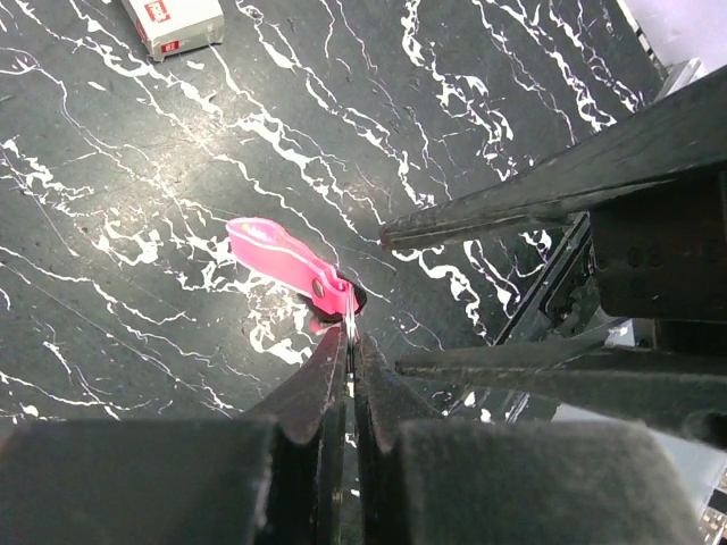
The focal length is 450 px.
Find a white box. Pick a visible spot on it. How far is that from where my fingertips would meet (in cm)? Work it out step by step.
Where the fingertips would meet: pixel (350, 332), depth ≈ 14.9 cm
White box: pixel (173, 27), depth ≈ 28.7 cm
Ahead = object depth - fingertip depth = 28.7 - 14.9 = 13.8 cm
Right of the fingertips ≈ -11.7 cm
Down from the fingertips ≈ -18.0 cm
Straight-line distance = √(ahead² + right² + down²) = √(13.8² + (-11.7)² + (-18.0)²) = 25.5 cm
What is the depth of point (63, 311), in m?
0.306
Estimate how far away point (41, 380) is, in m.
0.304
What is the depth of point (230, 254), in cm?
34.8
